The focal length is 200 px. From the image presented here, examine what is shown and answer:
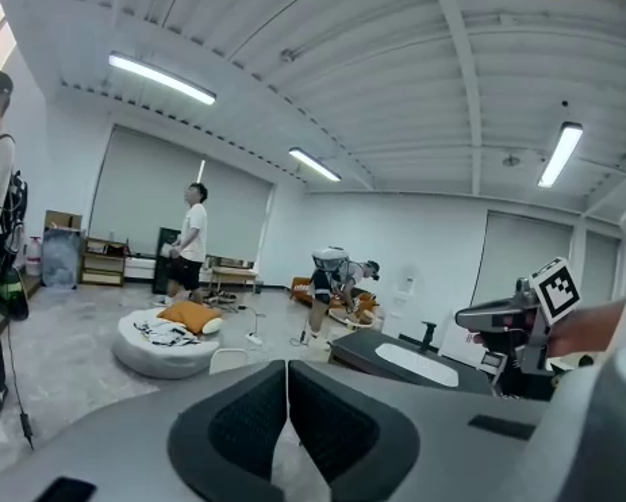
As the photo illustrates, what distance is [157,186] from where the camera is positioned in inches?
116.38

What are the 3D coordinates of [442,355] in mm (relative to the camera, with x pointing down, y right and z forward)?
(1536, 2017, 2676)

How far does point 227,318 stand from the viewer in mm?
2568

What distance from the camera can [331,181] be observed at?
4.907 m

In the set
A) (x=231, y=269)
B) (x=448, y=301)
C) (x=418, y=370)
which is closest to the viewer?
(x=418, y=370)

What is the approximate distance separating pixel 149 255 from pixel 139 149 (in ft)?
6.254

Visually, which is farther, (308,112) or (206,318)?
(308,112)

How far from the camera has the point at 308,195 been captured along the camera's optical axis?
541.0 centimetres

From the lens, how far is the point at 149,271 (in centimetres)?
286.5

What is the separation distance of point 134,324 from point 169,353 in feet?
1.750

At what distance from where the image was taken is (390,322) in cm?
349.6

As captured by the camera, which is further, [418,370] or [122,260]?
[122,260]

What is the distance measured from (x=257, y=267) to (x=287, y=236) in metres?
1.107

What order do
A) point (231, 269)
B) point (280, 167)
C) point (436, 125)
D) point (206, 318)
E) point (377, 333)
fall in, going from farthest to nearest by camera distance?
point (280, 167) → point (231, 269) → point (436, 125) → point (206, 318) → point (377, 333)

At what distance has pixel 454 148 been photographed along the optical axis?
2377 mm

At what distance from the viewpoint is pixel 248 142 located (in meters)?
3.522

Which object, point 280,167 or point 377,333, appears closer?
point 377,333

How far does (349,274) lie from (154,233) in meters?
3.357

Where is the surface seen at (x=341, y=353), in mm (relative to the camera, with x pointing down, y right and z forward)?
(503, 149, 937)

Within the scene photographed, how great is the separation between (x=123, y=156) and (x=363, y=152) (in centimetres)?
399.7

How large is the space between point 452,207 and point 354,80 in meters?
2.798

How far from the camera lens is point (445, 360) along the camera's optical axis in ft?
3.449

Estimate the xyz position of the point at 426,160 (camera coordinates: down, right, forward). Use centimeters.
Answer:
(-139.8, 176.6, 289.4)
